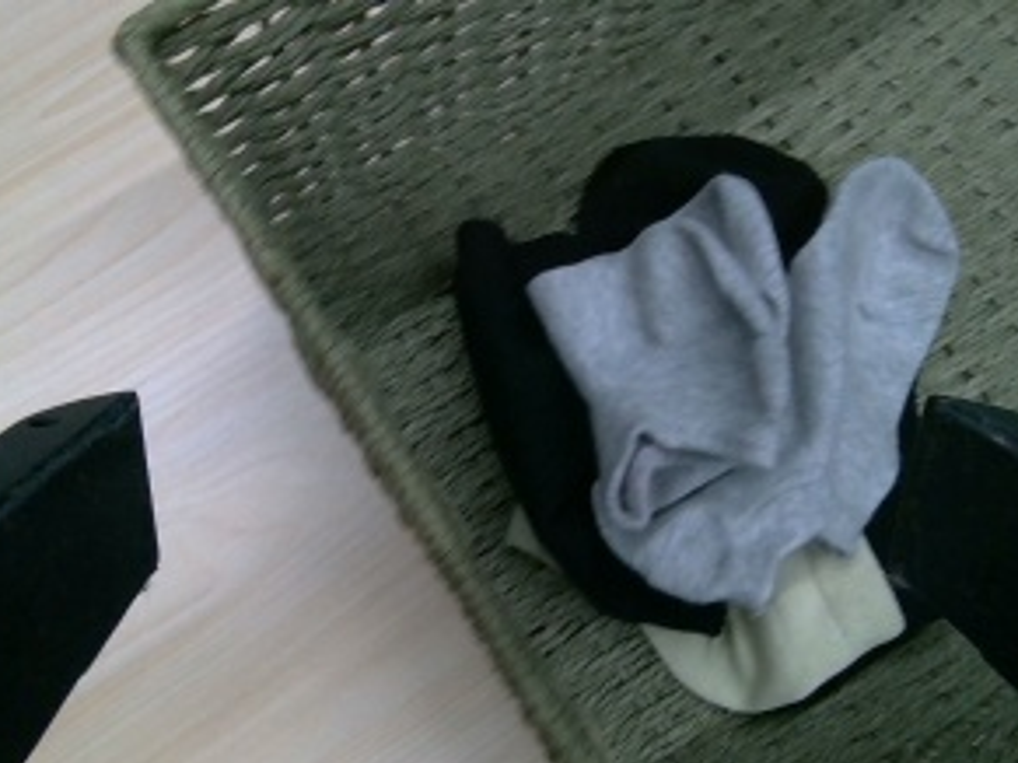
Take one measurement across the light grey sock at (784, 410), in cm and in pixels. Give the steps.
True size ≈ 10.3 cm
Edges: (716, 178), (822, 537)
Size in pixels = sqrt((822 - 716)^2 + (537 - 178)^2) = 374 px
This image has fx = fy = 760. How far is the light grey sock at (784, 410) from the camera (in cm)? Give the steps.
Distance = focal length * true size / size in pixels = 760 * 10.3 / 374 = 20.9 cm
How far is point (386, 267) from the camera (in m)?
0.27
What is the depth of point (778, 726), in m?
0.24
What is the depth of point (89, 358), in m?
0.27
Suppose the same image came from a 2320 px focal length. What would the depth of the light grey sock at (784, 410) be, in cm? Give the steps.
Distance = focal length * true size / size in pixels = 2320 * 10.3 / 374 = 63.9 cm
